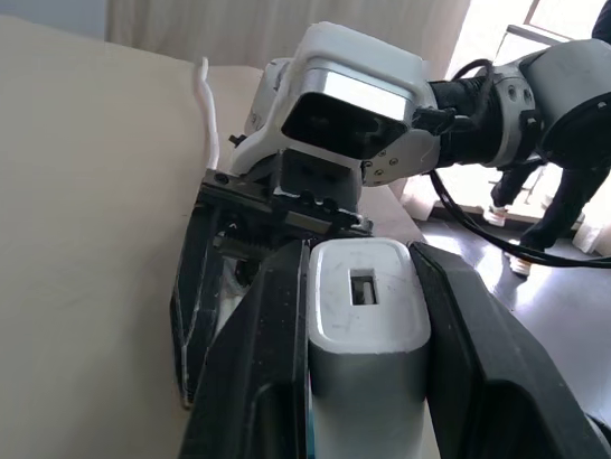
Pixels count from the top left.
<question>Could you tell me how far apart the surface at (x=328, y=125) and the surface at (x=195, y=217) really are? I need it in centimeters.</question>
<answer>About 6.4 centimeters apart.</answer>
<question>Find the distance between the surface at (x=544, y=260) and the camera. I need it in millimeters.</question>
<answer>About 322 millimeters.</answer>
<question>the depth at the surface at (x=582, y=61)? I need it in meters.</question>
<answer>0.262 meters or so.</answer>
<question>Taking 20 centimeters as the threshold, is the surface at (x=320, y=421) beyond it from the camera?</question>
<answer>No</answer>
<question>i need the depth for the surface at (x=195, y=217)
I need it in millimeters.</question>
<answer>About 177 millimeters from the camera.</answer>
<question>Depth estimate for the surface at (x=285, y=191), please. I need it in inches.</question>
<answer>Roughly 7.0 inches from the viewpoint.</answer>
